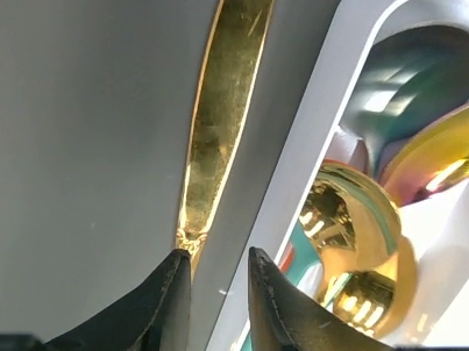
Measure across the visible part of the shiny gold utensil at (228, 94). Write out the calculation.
Real size: about 2.0 cm
Edges: (197, 87), (249, 99)
Size in pixels = sqrt((249 - 197)^2 + (99 - 87)^2) = 53 px
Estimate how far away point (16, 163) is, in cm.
17.8
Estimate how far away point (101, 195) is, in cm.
18.7
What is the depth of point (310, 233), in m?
0.166
